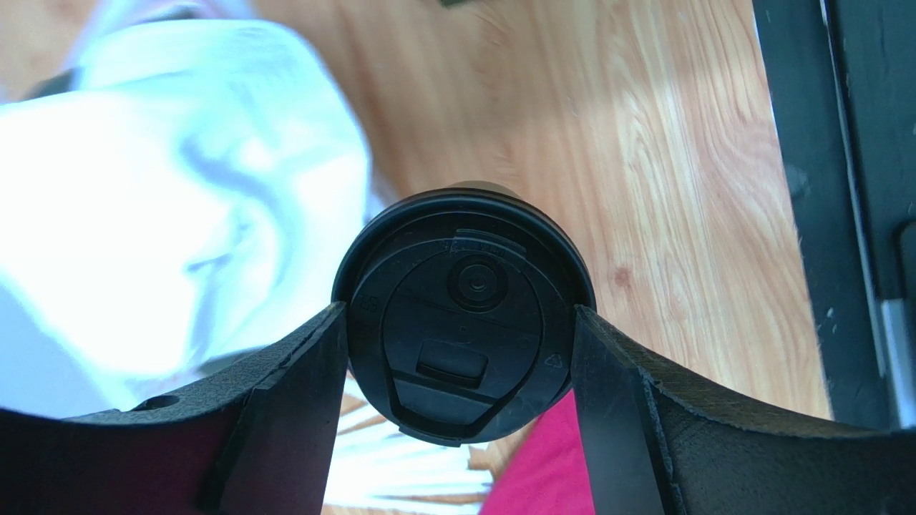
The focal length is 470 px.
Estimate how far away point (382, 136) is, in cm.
38.2
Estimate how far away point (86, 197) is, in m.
0.229
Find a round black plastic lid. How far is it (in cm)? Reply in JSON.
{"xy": [462, 283], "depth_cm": 13.8}
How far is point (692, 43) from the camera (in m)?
0.296
